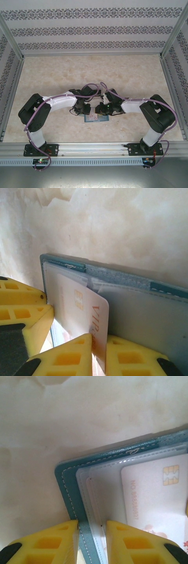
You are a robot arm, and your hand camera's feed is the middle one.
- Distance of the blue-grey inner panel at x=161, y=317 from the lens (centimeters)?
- That's 6.3 centimeters.
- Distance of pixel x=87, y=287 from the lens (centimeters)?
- That's 8.8 centimeters.
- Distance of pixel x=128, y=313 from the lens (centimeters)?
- That's 7.5 centimeters.
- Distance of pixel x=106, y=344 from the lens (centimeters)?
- That's 7.8 centimeters.
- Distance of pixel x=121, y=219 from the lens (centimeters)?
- That's 7.0 centimeters.
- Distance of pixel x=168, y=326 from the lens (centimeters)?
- That's 6.2 centimeters.
